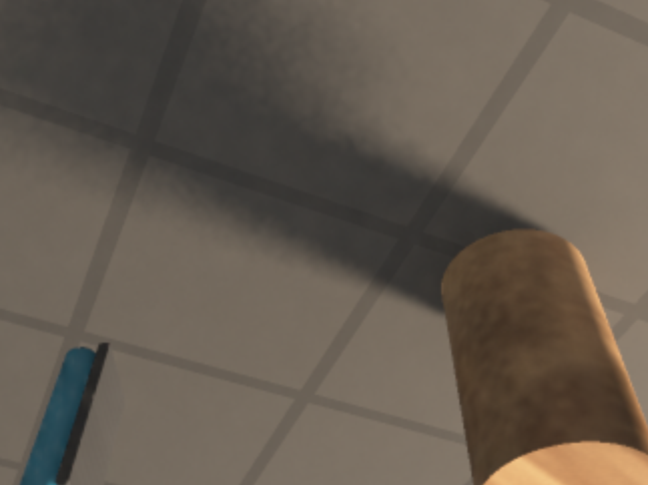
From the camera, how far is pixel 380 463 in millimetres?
193

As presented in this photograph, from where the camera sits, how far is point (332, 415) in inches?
7.12

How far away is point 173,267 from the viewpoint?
0.496 feet

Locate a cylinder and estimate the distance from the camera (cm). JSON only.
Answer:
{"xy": [546, 395], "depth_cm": 11.8}

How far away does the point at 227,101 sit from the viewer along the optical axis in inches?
5.02

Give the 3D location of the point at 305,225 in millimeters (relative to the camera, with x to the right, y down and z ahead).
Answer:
(-3, -3, 145)

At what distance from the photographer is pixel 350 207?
0.465ft

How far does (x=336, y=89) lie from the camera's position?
0.126m

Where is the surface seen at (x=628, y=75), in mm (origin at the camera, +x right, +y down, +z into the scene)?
(48, -26, 124)

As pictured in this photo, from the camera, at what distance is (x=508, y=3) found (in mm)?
116

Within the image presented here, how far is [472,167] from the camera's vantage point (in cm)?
13.6
